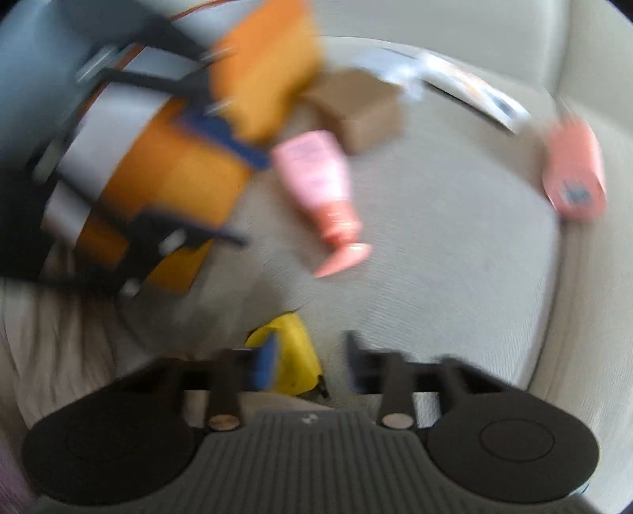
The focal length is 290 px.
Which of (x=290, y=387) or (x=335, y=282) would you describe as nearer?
(x=290, y=387)

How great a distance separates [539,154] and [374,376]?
0.23 meters

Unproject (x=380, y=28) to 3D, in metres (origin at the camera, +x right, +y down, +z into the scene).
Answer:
(0.087, -0.348, 0.305)

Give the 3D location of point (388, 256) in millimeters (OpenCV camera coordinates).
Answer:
(44, -9, 186)

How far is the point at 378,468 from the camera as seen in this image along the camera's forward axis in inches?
1.68

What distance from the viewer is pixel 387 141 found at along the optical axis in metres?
0.21

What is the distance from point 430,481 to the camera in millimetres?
38

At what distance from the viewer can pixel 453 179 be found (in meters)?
0.19

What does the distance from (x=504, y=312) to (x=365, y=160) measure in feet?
0.49

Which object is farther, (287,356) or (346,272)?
(346,272)

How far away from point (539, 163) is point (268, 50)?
9.23 inches

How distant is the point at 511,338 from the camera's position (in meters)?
0.15

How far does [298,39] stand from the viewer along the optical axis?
0.19 metres

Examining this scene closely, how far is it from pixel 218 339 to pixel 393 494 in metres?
0.17

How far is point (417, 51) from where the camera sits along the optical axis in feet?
0.91

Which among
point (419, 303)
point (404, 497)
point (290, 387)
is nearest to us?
point (404, 497)

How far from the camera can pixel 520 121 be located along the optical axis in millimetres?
195

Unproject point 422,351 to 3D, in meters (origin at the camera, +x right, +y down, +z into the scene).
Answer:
(0.060, 0.047, 0.159)

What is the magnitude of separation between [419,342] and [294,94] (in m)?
0.22

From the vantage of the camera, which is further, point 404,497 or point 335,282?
point 335,282

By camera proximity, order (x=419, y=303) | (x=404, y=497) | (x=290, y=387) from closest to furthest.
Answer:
(x=404, y=497) → (x=290, y=387) → (x=419, y=303)

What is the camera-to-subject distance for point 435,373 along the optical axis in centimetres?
8.3

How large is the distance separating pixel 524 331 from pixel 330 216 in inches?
5.65
